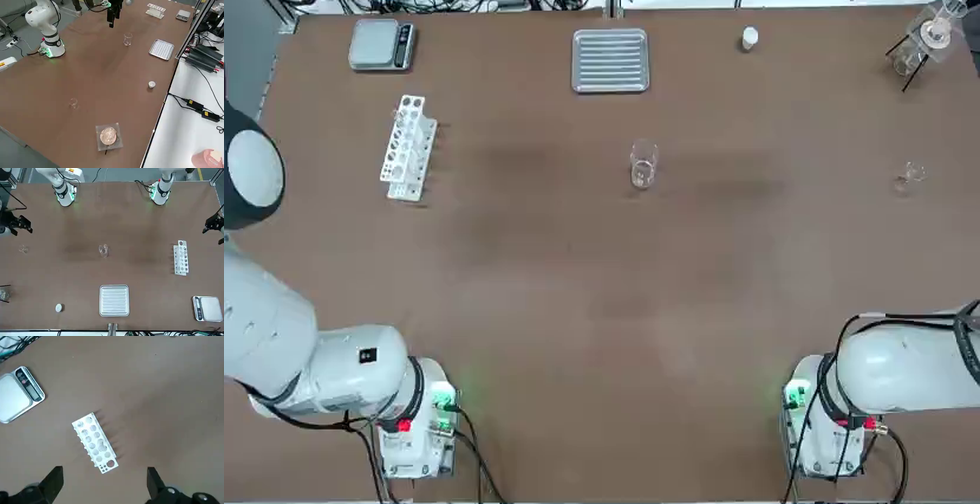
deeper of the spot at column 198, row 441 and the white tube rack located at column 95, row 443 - the spot at column 198, row 441
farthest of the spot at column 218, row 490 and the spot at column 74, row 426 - the spot at column 218, row 490
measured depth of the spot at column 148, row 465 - 0.646 meters
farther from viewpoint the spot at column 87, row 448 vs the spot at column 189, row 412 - the spot at column 189, row 412
